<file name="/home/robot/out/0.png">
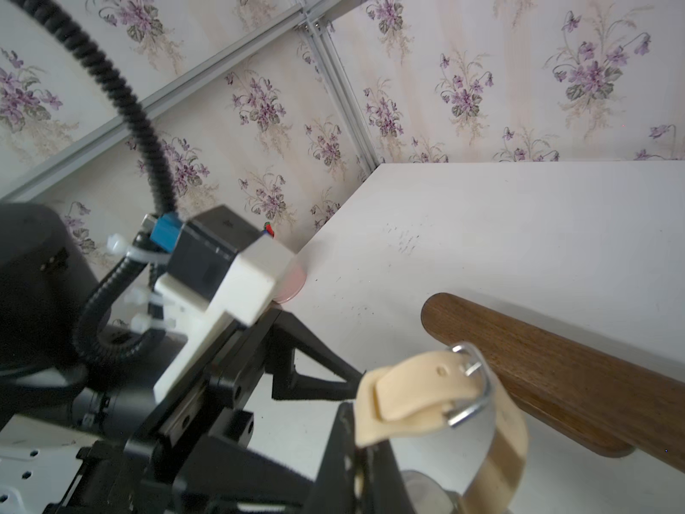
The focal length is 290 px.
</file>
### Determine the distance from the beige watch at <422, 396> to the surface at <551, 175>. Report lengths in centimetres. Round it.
56

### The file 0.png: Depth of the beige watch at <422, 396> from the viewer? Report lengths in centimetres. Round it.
8

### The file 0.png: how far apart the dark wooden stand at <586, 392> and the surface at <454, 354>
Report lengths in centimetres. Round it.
20

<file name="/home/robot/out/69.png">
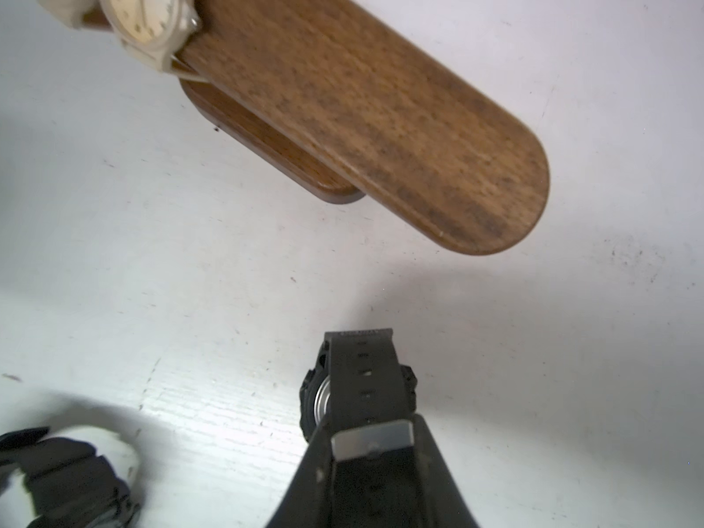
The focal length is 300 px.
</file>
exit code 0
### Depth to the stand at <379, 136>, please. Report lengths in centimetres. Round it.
11

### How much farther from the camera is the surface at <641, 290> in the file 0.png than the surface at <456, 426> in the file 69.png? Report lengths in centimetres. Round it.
13

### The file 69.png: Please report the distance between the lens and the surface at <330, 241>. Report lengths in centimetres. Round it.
18

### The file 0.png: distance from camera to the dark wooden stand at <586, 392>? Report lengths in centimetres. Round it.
21

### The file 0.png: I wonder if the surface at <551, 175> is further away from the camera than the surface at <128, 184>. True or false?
False.

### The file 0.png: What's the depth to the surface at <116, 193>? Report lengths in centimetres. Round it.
55

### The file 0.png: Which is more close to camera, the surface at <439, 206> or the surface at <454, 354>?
surface at <454, 354>

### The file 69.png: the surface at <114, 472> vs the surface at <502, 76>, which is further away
surface at <502, 76>

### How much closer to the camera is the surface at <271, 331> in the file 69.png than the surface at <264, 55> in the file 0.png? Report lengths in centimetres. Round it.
48

